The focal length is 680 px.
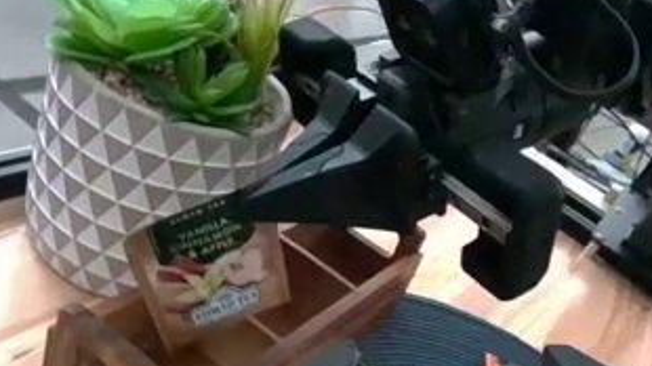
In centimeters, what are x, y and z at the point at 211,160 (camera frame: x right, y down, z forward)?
(-5.8, -1.0, 36.6)

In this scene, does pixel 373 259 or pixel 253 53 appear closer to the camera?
pixel 253 53

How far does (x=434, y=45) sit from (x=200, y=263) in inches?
5.81

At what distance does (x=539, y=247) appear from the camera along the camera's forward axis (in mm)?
293

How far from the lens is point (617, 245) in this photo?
70.1cm

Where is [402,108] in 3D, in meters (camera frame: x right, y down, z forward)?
(0.038, -0.036, 0.334)

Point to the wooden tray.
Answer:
(177, 364)

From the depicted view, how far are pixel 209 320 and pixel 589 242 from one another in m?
0.51

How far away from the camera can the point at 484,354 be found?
1.592 feet

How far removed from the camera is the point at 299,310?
0.44 metres

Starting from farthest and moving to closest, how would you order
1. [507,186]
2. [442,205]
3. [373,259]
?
[373,259] → [442,205] → [507,186]

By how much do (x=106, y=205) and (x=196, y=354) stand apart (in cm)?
9.4

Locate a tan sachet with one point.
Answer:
(211, 270)

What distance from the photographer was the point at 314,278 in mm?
429

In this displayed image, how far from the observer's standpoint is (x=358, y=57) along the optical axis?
1.257ft

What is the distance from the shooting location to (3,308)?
0.38 metres

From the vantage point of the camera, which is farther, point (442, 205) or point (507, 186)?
point (442, 205)

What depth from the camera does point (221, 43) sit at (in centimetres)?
38.4

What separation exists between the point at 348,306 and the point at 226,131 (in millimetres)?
126
